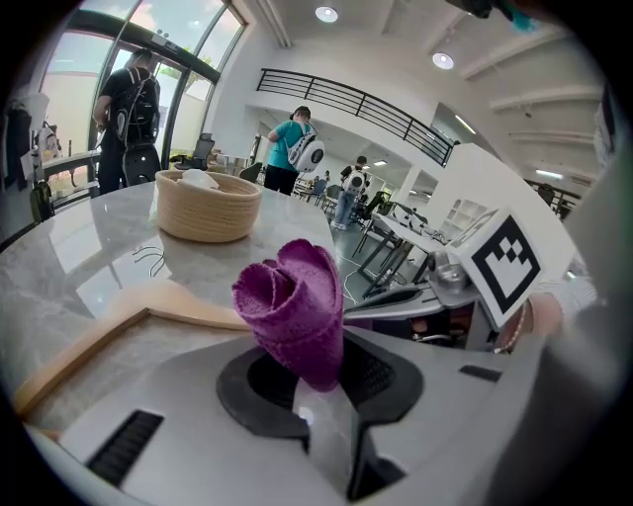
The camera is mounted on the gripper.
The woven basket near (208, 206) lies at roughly 0.18 m from the camera.
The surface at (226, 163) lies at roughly 3.08 m from the camera.
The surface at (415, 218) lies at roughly 3.51 m from the camera.
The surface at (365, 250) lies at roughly 2.84 m from the camera.
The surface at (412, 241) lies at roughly 1.08 m from the camera.
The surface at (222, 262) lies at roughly 0.20 m from the camera.
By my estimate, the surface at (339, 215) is 3.22 m from the camera.
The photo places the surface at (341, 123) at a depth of 3.27 m.
